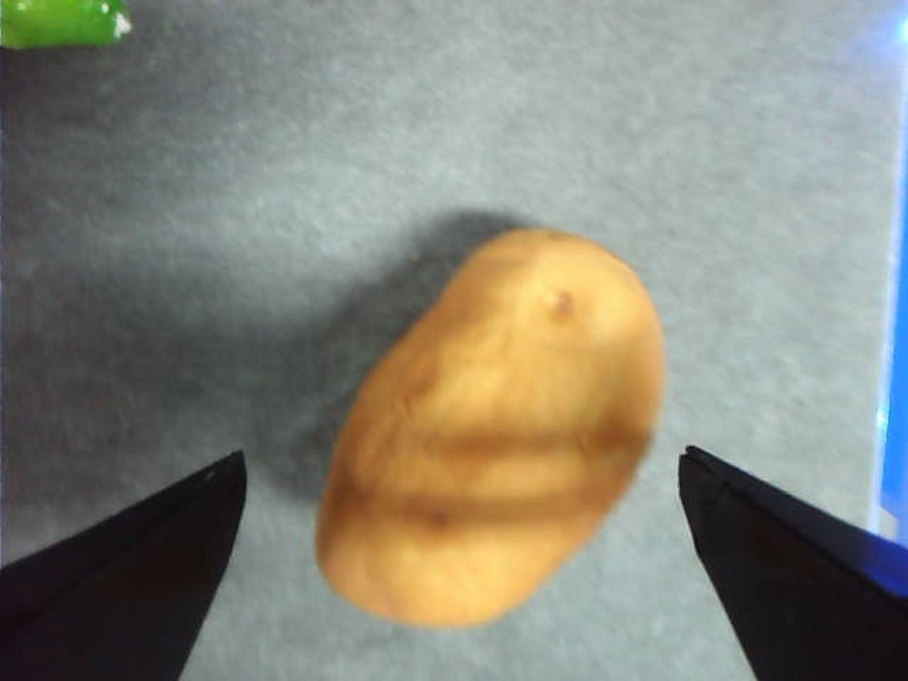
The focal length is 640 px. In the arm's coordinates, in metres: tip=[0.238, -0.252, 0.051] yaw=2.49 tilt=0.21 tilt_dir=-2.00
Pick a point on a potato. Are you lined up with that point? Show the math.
Potato: at (497, 427)
Going straight down, the gripper lands at: (464, 471)
Offset right in the picture ≈ 0.007 m
Offset up in the picture ≈ 0.013 m
Picture right, in the arm's axes = (cos(yaw), sin(yaw)) = (cos(2.49), sin(2.49)) = (-0.795, 0.606)
Picture up, in the arm's axes = (-sin(yaw), cos(yaw)) = (-0.606, -0.795)
Move = offset right × picture right + offset up × picture up = 0.007 × (-0.795, 0.606) + 0.013 × (-0.606, -0.795) = (-0.013, -0.006) m
New position = tip + move = (0.238, -0.252) + (-0.013, -0.006) = (0.225, -0.258) m
Length of the move = √((-0.013)² + (-0.006)²) = 0.014 m
Lined up (within 0.02 m)? 0.014 < 0.02, so yes
